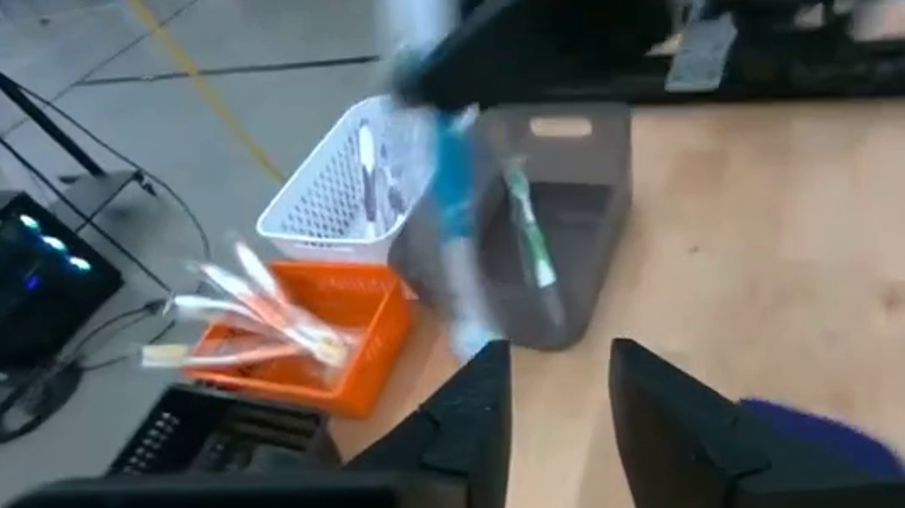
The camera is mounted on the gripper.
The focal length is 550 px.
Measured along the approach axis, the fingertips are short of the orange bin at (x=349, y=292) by 318 mm.
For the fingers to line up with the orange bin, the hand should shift 139 mm left.
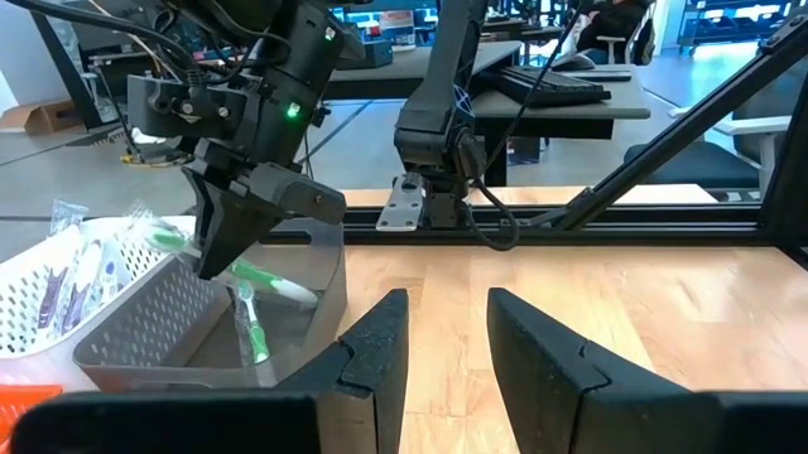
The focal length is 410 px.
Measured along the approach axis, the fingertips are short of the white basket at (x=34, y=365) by 111 mm.
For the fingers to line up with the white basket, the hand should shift 243 mm left.
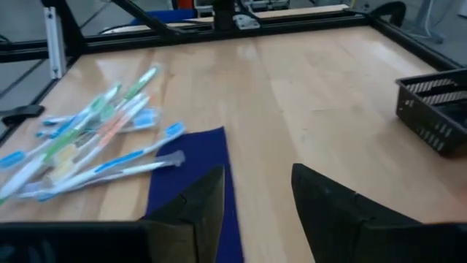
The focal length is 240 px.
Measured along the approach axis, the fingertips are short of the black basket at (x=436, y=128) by 158 mm.
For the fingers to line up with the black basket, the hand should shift 221 mm right.
